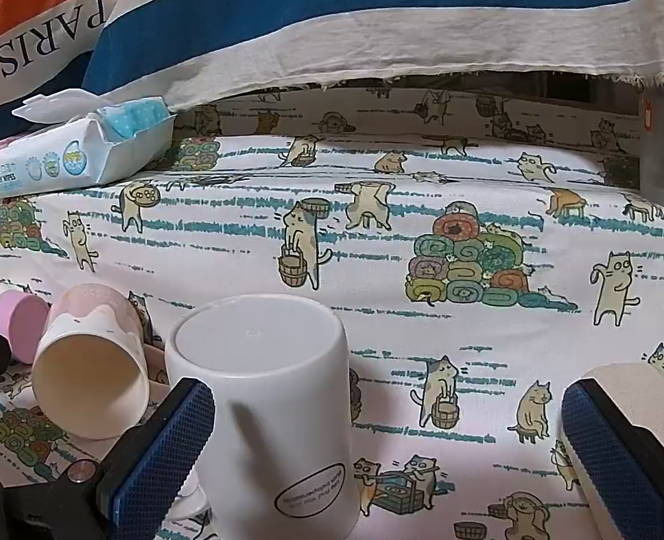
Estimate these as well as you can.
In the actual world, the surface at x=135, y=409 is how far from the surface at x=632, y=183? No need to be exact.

408 millimeters

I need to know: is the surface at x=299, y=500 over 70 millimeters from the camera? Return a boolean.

true

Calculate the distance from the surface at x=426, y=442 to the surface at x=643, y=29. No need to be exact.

288 millimeters

